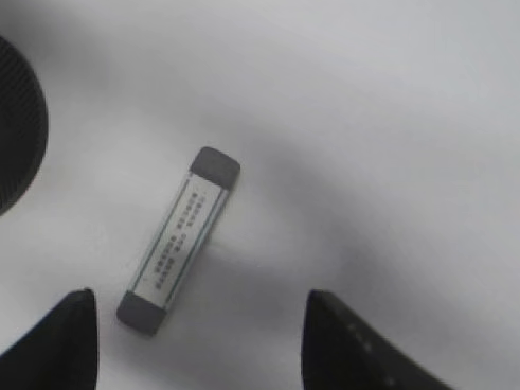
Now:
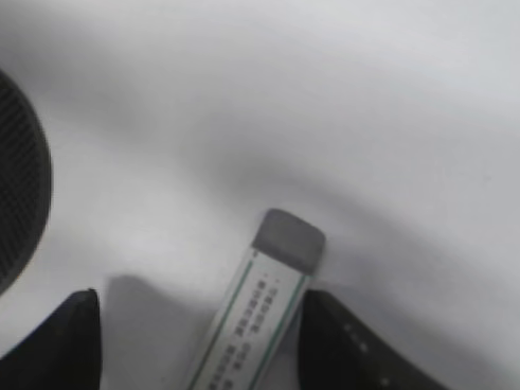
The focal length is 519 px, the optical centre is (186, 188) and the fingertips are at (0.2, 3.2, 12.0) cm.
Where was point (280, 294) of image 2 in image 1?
[206, 201]
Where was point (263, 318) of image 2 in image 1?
[195, 217]
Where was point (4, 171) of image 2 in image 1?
[17, 115]
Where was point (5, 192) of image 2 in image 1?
[17, 128]
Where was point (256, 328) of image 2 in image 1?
[190, 224]
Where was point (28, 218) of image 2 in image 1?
[32, 150]
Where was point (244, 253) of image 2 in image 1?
[183, 176]
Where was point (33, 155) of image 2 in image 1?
[35, 105]
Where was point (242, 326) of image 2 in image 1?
[181, 222]
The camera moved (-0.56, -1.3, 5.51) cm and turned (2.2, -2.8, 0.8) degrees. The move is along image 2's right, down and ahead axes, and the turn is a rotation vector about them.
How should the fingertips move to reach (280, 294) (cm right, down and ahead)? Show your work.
In image 1: (206, 201)
Lens distortion: small
With the camera's turn undone = (206, 201) rotated by (-2.2, 2.8, -0.8) degrees = (232, 221)
Shift in y = 221 - 294 = -73 px
Pixels from centre = 221 - 188 = 33 px
Depth = (focal length * move down - pixels from centre * move ahead) / shift = (519 * (-1.3) - 33 * 5.51) / (-73) = (-674.7 - 181.83) / (-73) = -856.53 / (-73) = 11.7 cm
Right of the camera = (x - centre x) * depth / focal length = (280 - 186) * 11.7 / 519 = 2.1 cm
Down from the camera = (y - centre y) * depth / focal length = (294 - 188) * 11.7 / 519 = 2.4 cm
Offset = (right, down, depth) - fingertips = (2.1, 2.4, 11.7) - (0.2, 3.2, 12.0) = (1.9, -0.8, -0.3) cm
Would closing now pinch that exact spot? yes
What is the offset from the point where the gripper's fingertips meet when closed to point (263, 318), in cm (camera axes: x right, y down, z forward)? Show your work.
In image 1: (195, 217)
Lens distortion: small
With the camera's turn undone = (195, 217) rotated by (-2.2, 2.8, -0.8) degrees = (221, 237)
Shift in y = 237 - 318 = -81 px
Pixels from centre = 237 - 188 = 49 px
Depth = (focal length * move down - pixels from centre * move ahead) / shift = (519 * (-1.3) - 49 * 5.51) / (-81) = (-674.7 - 269.99) / (-81) = -944.69 / (-81) = 11.7 cm
Right of the camera = (x - centre x) * depth / focal length = (263 - 186) * 11.7 / 519 = 1.7 cm
Down from the camera = (y - centre y) * depth / focal length = (318 - 188) * 11.7 / 519 = 2.9 cm
Offset = (right, down, depth) - fingertips = (1.7, 2.9, 11.7) - (0.2, 3.2, 12.0) = (1.5, -0.3, -0.3) cm
Would closing now pinch that exact spot? yes
